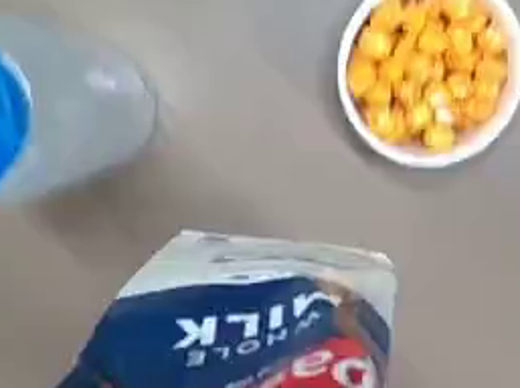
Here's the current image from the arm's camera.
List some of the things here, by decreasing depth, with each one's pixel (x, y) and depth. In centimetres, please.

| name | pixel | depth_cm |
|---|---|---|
| yellow corn kernel | [438, 138] | 50.0 |
| yellow corn kernel | [419, 116] | 49.7 |
| yellow corn kernel | [379, 95] | 49.3 |
| yellow corn kernel | [458, 85] | 49.2 |
| yellow corn kernel | [407, 91] | 49.1 |
| yellow corn kernel | [492, 39] | 48.6 |
| yellow corn kernel | [391, 69] | 48.6 |
| yellow corn kernel | [419, 67] | 48.6 |
| yellow corn kernel | [361, 73] | 48.5 |
| yellow corn kernel | [462, 39] | 48.4 |
| yellow corn kernel | [434, 41] | 48.3 |
| yellow corn kernel | [373, 43] | 47.9 |

